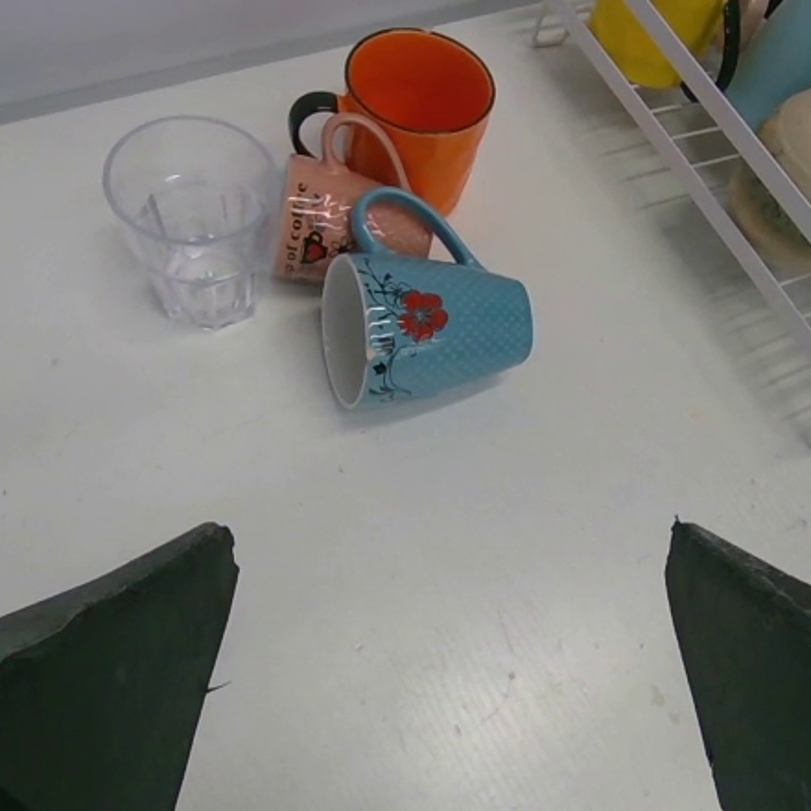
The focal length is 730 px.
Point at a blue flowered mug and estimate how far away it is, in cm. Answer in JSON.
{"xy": [411, 327], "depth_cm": 36.1}
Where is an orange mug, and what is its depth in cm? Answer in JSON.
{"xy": [417, 82], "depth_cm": 45.8}
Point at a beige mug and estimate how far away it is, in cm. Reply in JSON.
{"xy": [323, 188], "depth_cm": 39.6}
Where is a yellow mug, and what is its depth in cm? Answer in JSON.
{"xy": [699, 32], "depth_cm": 47.5}
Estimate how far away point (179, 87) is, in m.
0.495
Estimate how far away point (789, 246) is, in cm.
45.4
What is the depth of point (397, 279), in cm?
36.3
